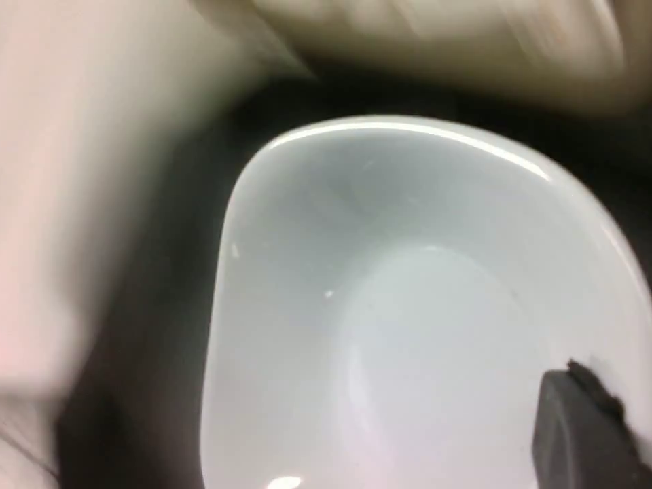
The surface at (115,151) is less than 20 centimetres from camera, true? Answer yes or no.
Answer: no
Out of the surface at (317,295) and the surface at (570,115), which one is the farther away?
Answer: the surface at (570,115)
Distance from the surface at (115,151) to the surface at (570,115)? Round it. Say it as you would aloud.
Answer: twenty-eight centimetres
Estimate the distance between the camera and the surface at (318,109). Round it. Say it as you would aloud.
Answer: thirty-seven centimetres
